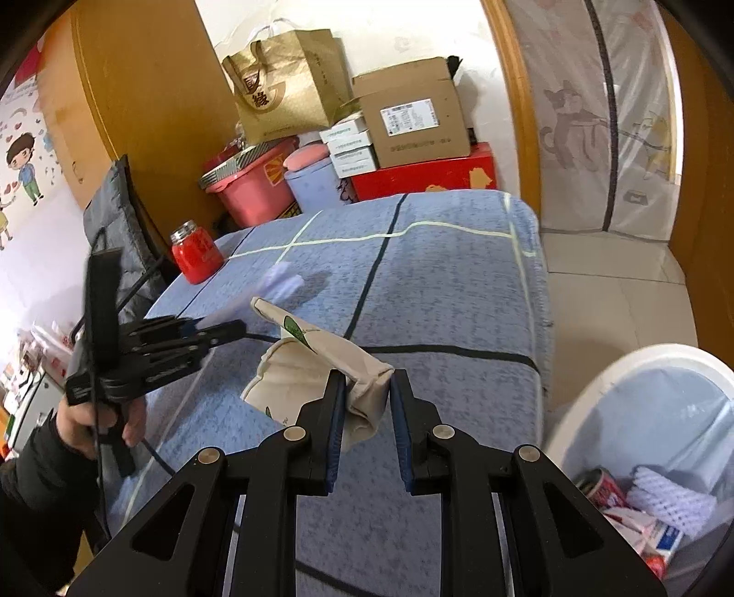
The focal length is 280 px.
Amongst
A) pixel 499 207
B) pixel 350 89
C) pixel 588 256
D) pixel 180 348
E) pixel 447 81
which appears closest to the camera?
pixel 180 348

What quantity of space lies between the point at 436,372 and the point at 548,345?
112 millimetres

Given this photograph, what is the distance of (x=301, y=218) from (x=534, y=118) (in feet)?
2.346

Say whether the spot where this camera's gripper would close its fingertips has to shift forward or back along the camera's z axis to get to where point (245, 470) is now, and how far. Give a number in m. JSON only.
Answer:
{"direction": "back", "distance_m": 0.064}

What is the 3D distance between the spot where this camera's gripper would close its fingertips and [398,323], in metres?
0.102

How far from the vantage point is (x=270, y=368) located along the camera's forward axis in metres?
0.152

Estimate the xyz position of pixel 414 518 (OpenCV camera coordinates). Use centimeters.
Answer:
(2.6, 11.1, 11.8)

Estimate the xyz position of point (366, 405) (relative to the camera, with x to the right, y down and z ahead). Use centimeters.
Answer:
(0.1, 3.9, 11.1)

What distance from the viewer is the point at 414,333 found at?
0.211m

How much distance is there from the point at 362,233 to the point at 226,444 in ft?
0.954

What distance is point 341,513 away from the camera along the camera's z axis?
13.2 centimetres

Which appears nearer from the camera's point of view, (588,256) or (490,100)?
(490,100)

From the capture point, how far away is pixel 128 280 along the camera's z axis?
21.85 inches

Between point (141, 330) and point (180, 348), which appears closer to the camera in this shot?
point (180, 348)

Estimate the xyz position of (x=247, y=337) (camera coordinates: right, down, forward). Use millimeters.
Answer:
(-123, 30, 278)

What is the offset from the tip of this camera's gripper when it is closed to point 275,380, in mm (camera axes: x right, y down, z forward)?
(-51, 3, 19)

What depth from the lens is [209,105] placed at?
71.4 cm

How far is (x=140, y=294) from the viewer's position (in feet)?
1.714

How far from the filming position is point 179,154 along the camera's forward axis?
66.7cm

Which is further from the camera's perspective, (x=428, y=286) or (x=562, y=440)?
(x=428, y=286)

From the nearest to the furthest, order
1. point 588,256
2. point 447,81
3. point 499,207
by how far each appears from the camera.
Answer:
point 499,207 → point 447,81 → point 588,256

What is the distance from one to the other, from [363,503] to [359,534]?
20mm

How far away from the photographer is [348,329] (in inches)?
9.57

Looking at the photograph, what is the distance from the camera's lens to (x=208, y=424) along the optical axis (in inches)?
8.26

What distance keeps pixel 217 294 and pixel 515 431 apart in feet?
1.322

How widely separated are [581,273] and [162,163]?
150.1 centimetres

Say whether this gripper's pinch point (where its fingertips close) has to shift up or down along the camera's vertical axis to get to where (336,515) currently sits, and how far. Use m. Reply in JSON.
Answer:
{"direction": "down", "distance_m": 0.083}
